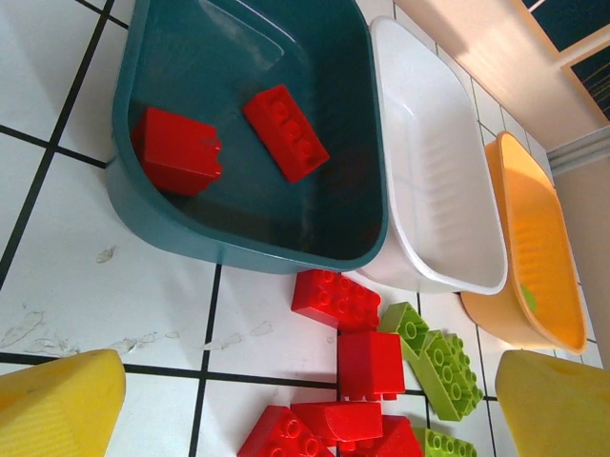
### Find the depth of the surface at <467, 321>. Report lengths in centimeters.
38.7 centimeters

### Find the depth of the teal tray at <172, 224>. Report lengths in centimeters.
14.9 centimeters

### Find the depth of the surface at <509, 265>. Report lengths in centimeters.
34.3 centimeters

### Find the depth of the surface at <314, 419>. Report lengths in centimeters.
21.1 centimeters

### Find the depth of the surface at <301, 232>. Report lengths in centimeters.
27.1 centimeters

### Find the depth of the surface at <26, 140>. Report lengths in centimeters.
18.1 centimeters

